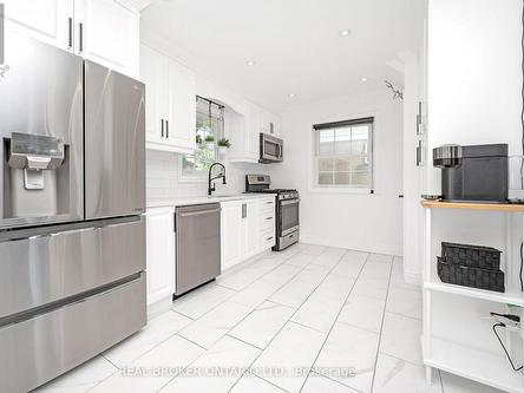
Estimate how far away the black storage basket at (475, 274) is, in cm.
127.6
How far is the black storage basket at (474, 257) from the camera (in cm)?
129.0
